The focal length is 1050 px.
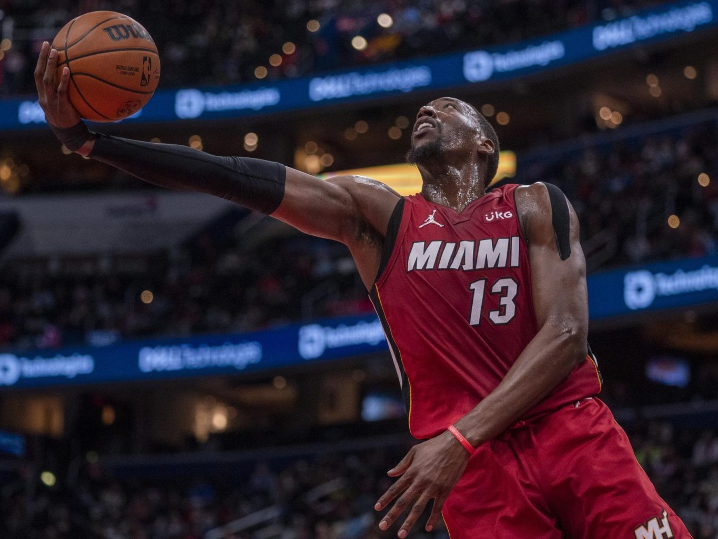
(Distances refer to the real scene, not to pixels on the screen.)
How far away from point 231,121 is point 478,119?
81.1 feet

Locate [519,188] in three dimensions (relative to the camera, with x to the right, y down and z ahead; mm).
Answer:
(563, -283, 3679)

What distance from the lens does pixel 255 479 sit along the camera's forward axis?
20988 mm

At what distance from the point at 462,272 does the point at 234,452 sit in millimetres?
20286

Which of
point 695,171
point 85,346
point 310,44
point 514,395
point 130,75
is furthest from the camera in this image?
point 310,44

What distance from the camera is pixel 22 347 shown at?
920 inches

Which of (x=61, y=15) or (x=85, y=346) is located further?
(x=61, y=15)

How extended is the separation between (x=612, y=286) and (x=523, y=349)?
14.5m

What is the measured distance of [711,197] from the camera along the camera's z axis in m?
17.4

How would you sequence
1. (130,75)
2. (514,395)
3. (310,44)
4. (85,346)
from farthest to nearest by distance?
(310,44)
(85,346)
(130,75)
(514,395)

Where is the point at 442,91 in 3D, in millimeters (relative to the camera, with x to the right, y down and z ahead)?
(2079, -4441, 26294)

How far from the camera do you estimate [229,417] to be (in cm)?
3045

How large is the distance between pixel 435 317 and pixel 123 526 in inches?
661

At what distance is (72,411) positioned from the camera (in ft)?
89.0

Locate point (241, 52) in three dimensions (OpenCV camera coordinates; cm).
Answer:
(-321, -593, 2870)

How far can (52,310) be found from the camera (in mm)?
24849

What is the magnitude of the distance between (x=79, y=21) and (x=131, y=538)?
51.8 feet

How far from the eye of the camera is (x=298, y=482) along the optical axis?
18822 mm

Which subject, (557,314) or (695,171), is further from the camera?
(695,171)

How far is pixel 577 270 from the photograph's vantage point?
3.45 meters

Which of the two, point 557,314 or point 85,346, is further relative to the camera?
point 85,346

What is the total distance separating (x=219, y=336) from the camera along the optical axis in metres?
22.6

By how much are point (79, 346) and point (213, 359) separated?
307 centimetres
